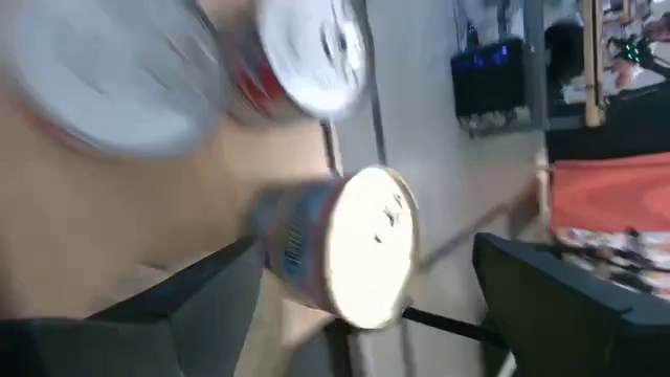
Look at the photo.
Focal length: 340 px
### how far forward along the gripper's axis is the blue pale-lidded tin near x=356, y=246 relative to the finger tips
About 0.051m, forward only.

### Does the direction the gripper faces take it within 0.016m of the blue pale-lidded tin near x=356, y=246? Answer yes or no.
No

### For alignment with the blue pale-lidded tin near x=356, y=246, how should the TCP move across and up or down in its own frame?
It's 0.003m to the left and 0.029m down in the gripper's frame.

